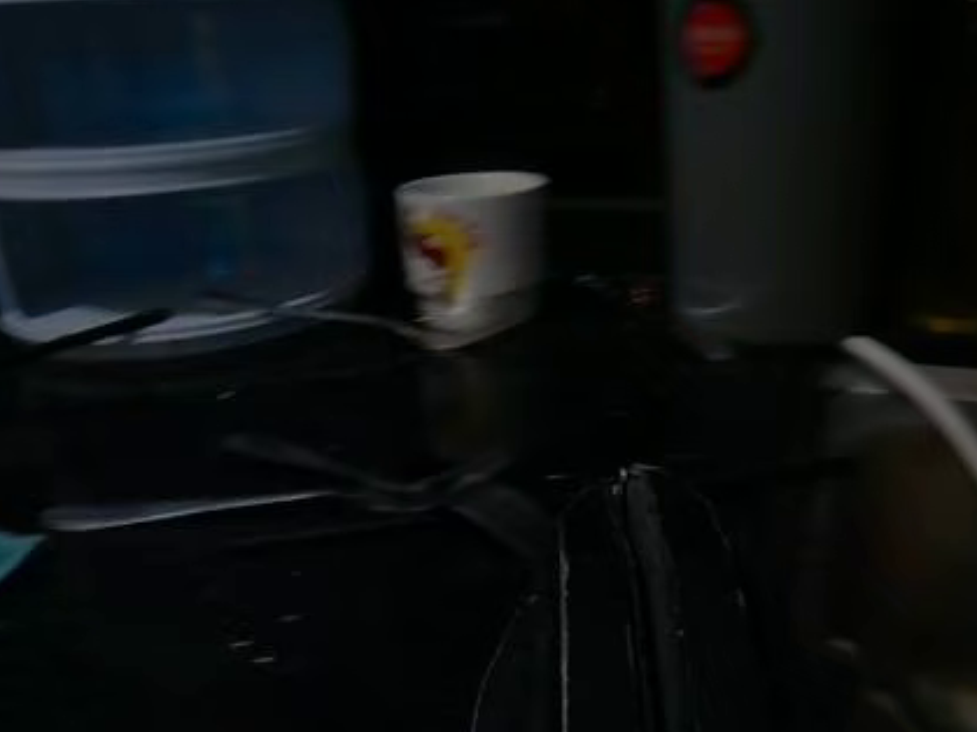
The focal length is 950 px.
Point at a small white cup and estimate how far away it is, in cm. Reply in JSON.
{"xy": [467, 224], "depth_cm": 52.3}
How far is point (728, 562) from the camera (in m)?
0.085
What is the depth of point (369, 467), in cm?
39.6
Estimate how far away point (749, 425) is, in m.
0.421
